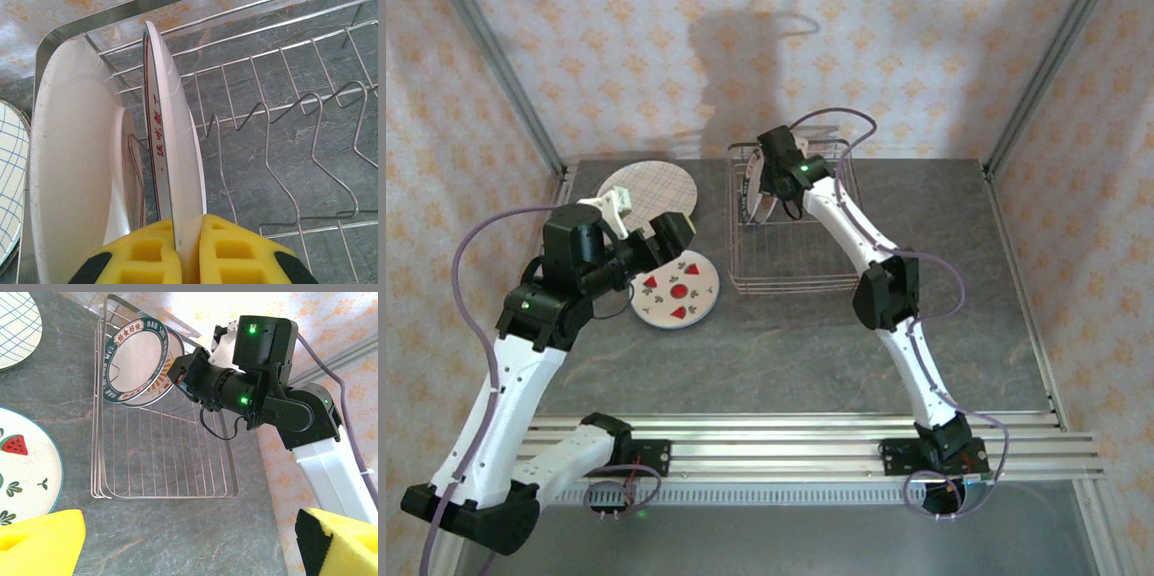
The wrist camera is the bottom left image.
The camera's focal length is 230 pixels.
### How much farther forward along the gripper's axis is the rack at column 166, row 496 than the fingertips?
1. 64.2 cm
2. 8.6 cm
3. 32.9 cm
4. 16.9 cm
3

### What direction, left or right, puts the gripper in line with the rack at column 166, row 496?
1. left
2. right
1

